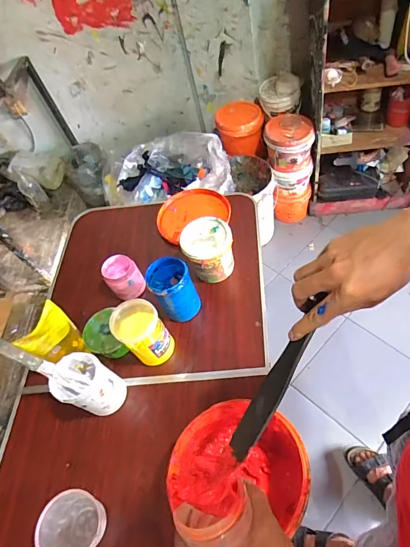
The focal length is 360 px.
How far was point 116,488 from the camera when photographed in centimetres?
74.9

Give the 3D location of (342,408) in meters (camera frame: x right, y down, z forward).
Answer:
(0.553, 0.541, 1.346)

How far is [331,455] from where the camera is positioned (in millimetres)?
1255

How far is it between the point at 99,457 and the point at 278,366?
22.43 inches

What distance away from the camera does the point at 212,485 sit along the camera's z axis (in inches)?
15.32

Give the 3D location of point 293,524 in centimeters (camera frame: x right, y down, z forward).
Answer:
(13.4, 37.3, 50.3)

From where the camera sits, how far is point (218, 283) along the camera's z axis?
963 millimetres

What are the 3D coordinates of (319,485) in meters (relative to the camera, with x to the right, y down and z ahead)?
(0.414, 0.759, 1.204)

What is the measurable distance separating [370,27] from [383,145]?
0.475m

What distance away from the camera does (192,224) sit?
0.927 metres

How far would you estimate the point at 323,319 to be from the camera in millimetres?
358

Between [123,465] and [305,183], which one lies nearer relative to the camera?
[123,465]

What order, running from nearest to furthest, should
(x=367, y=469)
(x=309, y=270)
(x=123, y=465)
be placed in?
(x=309, y=270), (x=123, y=465), (x=367, y=469)

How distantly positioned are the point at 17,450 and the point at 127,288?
0.413 meters

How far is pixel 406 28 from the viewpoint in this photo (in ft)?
4.107

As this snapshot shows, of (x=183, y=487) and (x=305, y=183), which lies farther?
(x=305, y=183)

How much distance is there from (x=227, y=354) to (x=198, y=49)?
1414 mm

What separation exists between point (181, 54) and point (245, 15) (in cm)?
32.7

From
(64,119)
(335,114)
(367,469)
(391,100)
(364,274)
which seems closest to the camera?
(364,274)

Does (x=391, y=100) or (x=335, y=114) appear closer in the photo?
(x=391, y=100)

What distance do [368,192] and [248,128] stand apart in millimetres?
701

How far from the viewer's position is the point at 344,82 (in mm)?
1401

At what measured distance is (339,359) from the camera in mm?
1414
